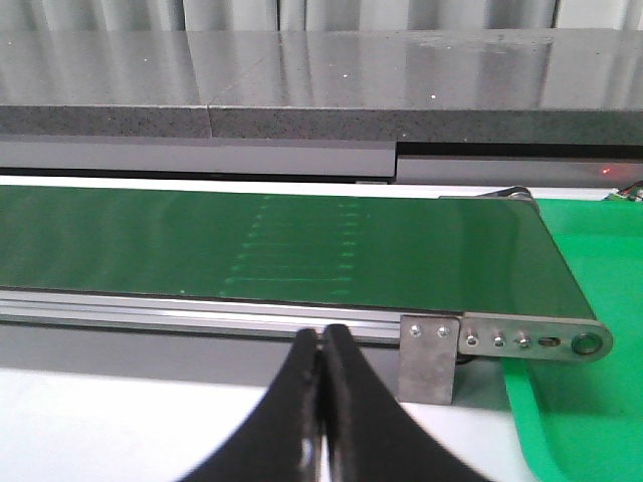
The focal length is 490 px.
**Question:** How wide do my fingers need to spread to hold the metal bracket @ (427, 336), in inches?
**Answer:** 1.3 in

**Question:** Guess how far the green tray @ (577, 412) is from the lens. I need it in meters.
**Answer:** 0.302 m

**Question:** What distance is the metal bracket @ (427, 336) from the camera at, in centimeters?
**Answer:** 29.0 cm

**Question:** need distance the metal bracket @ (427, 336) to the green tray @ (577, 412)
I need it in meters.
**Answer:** 0.105 m

